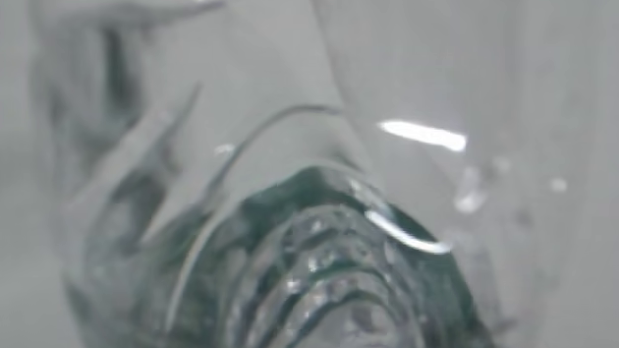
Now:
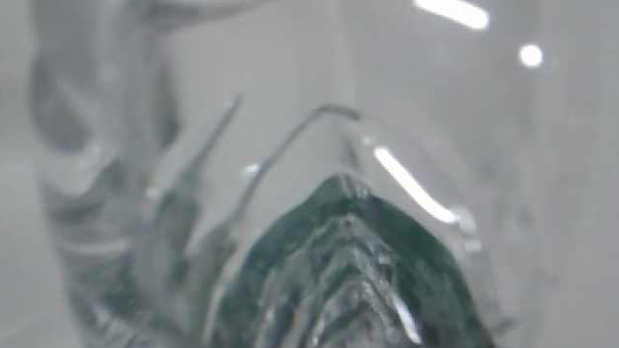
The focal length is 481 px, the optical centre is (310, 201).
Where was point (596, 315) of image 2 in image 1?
out of view
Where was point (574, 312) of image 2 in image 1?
out of view
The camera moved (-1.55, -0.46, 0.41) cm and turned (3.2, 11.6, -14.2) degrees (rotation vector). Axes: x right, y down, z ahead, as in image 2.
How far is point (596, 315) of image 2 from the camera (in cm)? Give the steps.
Same point in image 1: out of view, so can't triangulate
Depth by eye ≈ 33.2 cm
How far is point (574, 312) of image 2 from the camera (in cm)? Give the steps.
Same point in image 1: out of view, so can't triangulate
Depth by eye ≈ 33.3 cm
